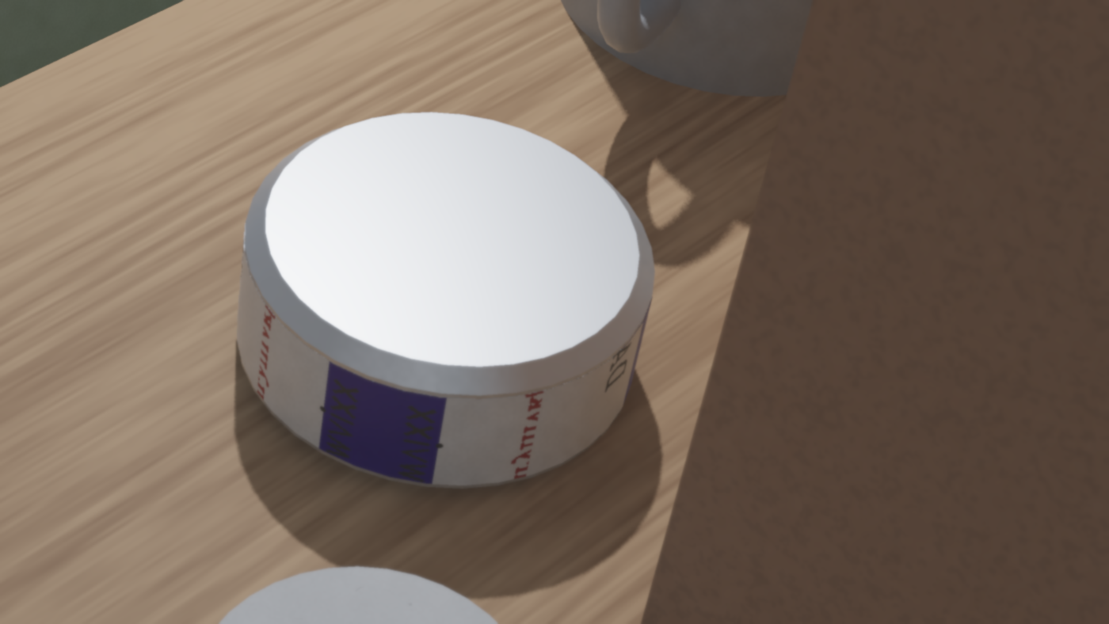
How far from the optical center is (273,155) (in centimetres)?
55.5

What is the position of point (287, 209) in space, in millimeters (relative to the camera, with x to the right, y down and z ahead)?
(-55, -21, 490)

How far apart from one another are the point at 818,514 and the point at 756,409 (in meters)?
0.021

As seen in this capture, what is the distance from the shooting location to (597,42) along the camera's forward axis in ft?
1.982

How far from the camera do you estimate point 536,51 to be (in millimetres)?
599

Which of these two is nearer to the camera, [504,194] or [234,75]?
[504,194]

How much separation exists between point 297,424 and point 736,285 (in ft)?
0.424

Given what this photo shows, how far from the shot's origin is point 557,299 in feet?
1.583

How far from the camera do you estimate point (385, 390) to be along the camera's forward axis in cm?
46.6

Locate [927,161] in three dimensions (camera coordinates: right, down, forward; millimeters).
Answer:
(54, -22, 350)

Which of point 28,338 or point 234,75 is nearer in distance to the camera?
point 28,338

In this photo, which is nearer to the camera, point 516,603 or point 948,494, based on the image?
point 948,494

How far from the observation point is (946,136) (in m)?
0.345

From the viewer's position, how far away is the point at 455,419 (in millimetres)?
469

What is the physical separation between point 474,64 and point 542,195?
0.312 feet

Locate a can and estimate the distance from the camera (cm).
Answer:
[442,299], 47.7 cm

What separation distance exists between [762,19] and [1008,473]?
9.20 inches

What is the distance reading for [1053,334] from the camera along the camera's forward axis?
1.150 ft
